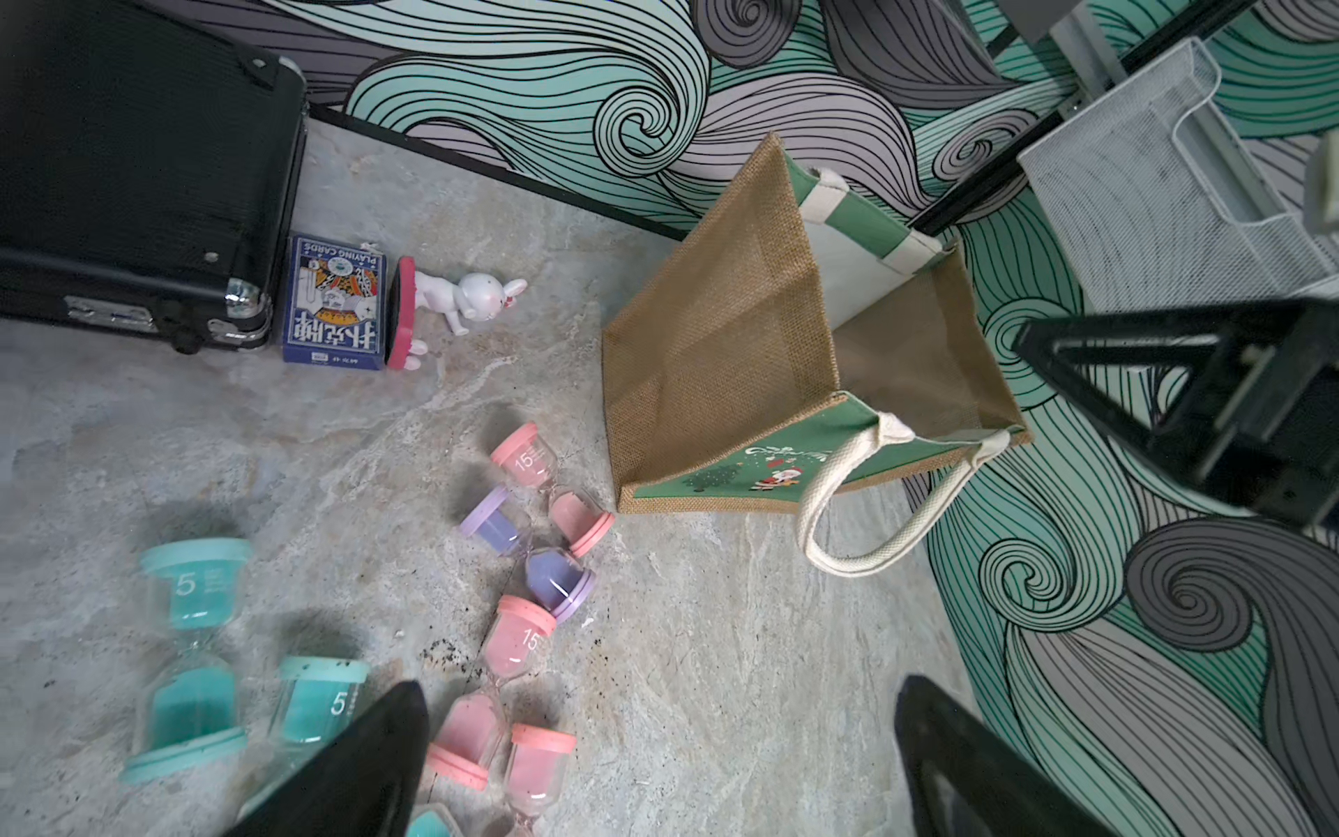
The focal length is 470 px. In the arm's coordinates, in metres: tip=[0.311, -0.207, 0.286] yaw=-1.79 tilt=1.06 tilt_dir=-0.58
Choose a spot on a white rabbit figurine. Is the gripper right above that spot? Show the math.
White rabbit figurine: at (471, 296)
Spot straight below the gripper: (431, 693)
Error right in the image: about -0.033 m, ignoring height (the point only appears right of the landing spot because of the viewpoint)
Error up in the image: about 0.266 m
Image right, in the arm's axes = (cos(yaw), sin(yaw)) = (cos(-1.79), sin(-1.79)) = (-0.217, -0.976)
Image up, in the arm's axes = (-sin(yaw), cos(yaw)) = (0.976, -0.217)
Move = error right * image right + error up * image up = -0.033 * (-0.217, -0.976) + 0.266 * (0.976, -0.217) = (0.267, -0.026) m
Goal = tip + move = (0.311, -0.207) + (0.267, -0.026) = (0.578, -0.233) m
Distance to move = sqrt(0.267^2 + (-0.026)^2) = 0.268 m
Lined up (within 0.02 m)? 0.268 >= 0.02, so no
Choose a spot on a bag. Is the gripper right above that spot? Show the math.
Bag: at (723, 347)
Spot straight below the gripper: (431, 693)
Error right in the image: about 0.123 m
Error up in the image: about 0.201 m
Image right, in the arm's axes = (cos(yaw), sin(yaw)) = (cos(-1.79), sin(-1.79)) = (-0.217, -0.976)
Image up, in the arm's axes = (-sin(yaw), cos(yaw)) = (0.976, -0.217)
Move = error right * image right + error up * image up = 0.123 * (-0.217, -0.976) + 0.201 * (0.976, -0.217) = (0.169, -0.164) m
Goal = tip + move = (0.311, -0.207) + (0.169, -0.164) = (0.480, -0.371) m
Distance to move = sqrt(0.169^2 + (-0.164)^2) = 0.235 m
Lined up (within 0.02 m)? 0.235 >= 0.02, so no
